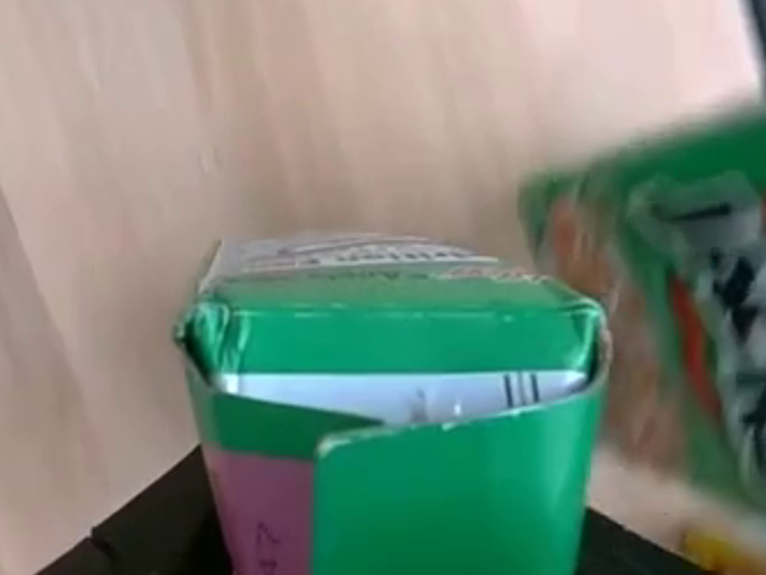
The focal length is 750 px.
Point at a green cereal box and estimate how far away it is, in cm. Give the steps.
Location: (400, 366)
Edge pixels: (215, 495), (582, 495)
Span in pixels = 582 − 215 = 367 px
True span ≈ 3.1 cm
Depth = focal length × true span / span in pixels = 750 × 3.1 / 367 = 6.3 cm
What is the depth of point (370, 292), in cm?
6.3
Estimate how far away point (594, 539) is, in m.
0.07
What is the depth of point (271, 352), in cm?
6.0
